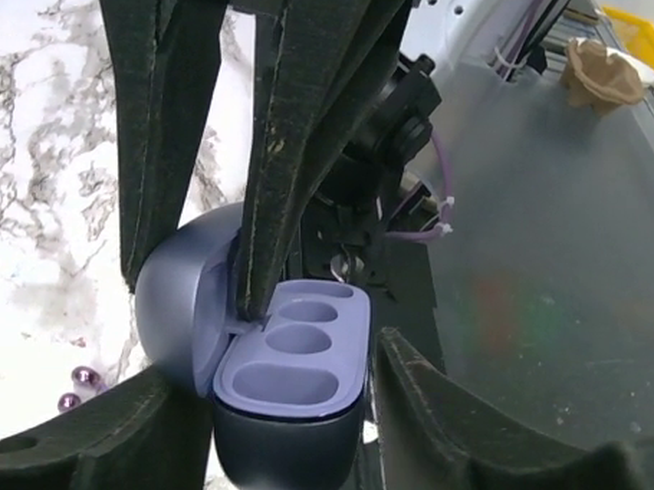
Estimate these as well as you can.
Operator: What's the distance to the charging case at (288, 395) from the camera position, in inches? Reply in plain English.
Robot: In camera coordinates, the charging case at (288, 395) has a depth of 3.9 inches.
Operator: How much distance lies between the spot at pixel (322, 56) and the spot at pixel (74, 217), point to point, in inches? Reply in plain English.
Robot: The estimated distance from the spot at pixel (74, 217) to the spot at pixel (322, 56) is 14.1 inches.
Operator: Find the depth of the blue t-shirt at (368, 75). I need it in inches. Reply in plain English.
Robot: I can't see the blue t-shirt here.
